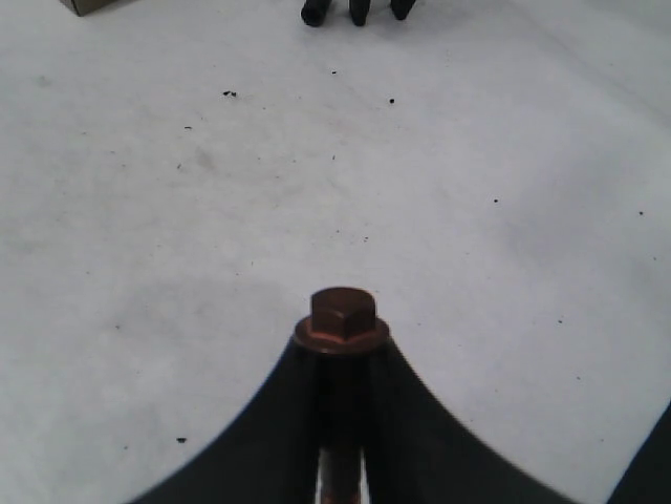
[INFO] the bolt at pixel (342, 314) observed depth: 100 mm
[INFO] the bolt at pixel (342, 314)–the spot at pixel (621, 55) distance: 389 mm
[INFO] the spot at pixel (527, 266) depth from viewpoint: 283 mm
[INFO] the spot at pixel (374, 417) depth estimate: 92 mm
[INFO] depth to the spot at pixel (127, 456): 217 mm
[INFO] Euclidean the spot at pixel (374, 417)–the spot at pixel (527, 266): 215 mm
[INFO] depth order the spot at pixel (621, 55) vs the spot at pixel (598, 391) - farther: the spot at pixel (621, 55)
